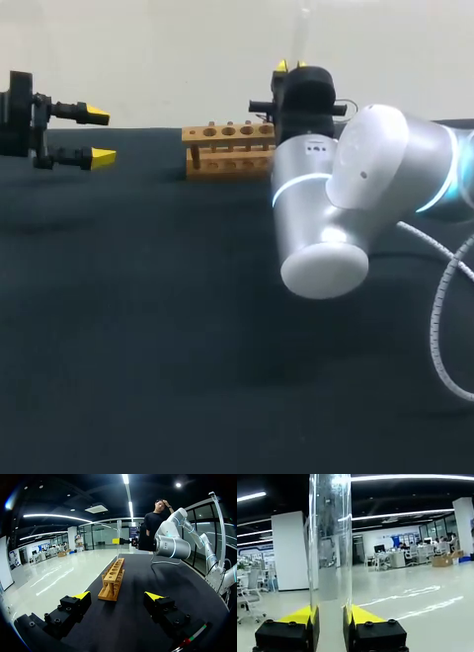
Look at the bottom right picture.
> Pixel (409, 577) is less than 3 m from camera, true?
no
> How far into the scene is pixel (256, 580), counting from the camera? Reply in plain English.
The depth of pixel (256, 580) is 2.7 m.
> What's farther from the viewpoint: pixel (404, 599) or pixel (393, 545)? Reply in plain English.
Comparing pixel (393, 545) and pixel (404, 599), the more distant object is pixel (393, 545).
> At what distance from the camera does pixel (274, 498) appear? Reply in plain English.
Pixel (274, 498) has a depth from the camera of 3.5 m.
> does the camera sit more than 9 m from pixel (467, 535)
no
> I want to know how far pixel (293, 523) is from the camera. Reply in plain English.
In this image, the depth of pixel (293, 523) is roughly 4.7 m.
